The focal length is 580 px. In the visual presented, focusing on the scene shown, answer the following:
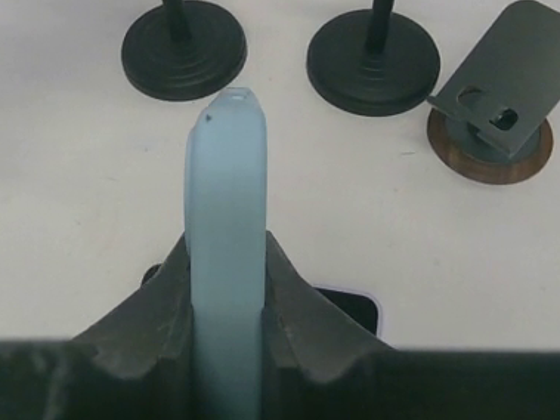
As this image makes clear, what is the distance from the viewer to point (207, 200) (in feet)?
0.308

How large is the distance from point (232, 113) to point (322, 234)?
0.330 metres

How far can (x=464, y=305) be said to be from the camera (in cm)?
39.6

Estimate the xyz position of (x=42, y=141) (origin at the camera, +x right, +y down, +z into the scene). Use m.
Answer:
(-0.198, -0.057, 0.463)

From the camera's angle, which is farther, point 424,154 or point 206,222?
point 424,154

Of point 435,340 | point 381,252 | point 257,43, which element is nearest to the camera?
point 435,340

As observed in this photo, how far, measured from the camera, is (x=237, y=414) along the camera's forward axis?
0.319 ft

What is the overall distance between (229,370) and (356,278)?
1.032 ft

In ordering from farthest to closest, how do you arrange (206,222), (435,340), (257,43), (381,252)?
(257,43) → (381,252) → (435,340) → (206,222)

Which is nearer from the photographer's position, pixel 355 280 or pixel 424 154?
pixel 355 280

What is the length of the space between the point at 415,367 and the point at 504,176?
435 mm

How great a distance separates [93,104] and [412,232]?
28.2 cm

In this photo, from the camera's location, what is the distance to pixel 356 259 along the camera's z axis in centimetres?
41.1

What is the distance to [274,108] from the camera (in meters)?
0.478

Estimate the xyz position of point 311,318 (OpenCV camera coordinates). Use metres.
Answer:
(0.005, 0.016, 0.090)

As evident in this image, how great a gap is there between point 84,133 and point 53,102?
0.048 m

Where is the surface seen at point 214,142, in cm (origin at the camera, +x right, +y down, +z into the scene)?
(-1.1, -1.1, 9.3)

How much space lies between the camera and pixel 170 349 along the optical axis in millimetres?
76

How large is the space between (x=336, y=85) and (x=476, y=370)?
454mm

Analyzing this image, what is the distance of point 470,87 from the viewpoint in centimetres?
41.5

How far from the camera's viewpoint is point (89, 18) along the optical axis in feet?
1.752

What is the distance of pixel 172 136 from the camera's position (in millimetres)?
464
